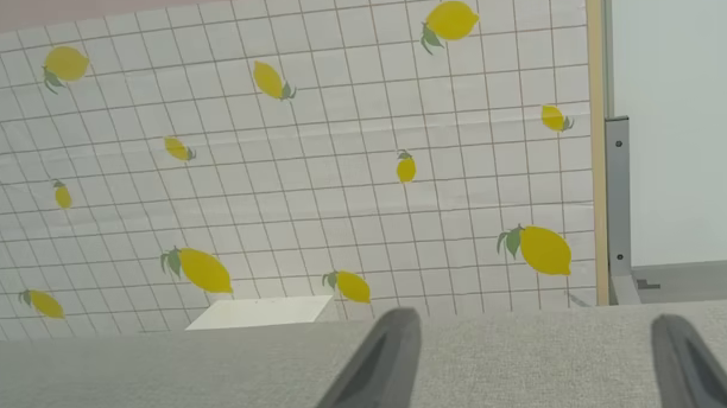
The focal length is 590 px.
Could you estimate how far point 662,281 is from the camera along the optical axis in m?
1.01

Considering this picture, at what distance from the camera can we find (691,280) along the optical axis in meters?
0.99

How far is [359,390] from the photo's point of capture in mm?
86

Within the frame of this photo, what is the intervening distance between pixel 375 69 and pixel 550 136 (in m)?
0.27

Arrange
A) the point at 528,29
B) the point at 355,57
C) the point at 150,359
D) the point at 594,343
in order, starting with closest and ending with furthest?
the point at 594,343 < the point at 150,359 < the point at 528,29 < the point at 355,57

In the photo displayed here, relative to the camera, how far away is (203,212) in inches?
40.97

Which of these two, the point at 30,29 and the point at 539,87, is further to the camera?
the point at 30,29

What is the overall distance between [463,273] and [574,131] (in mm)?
288

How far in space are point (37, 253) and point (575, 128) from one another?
941 mm

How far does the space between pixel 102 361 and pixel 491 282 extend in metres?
0.59

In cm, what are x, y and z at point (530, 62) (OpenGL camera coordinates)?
(22.9, 19.7, -80.6)

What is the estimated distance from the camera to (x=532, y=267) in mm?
899

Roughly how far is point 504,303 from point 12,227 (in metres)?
0.85

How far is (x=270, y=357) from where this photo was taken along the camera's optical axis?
434 mm

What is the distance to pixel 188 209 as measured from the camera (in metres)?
1.05

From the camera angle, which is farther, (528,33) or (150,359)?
(528,33)

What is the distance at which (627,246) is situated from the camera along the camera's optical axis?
0.97 meters

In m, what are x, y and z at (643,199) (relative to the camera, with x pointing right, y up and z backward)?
(0.489, 0.014, -0.969)

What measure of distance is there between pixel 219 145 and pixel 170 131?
0.08 meters

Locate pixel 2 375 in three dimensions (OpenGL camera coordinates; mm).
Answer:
(-266, -131, -502)

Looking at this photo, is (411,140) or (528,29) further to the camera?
(411,140)

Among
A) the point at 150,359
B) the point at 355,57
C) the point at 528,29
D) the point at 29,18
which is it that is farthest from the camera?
the point at 29,18

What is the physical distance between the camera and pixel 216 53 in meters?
0.94
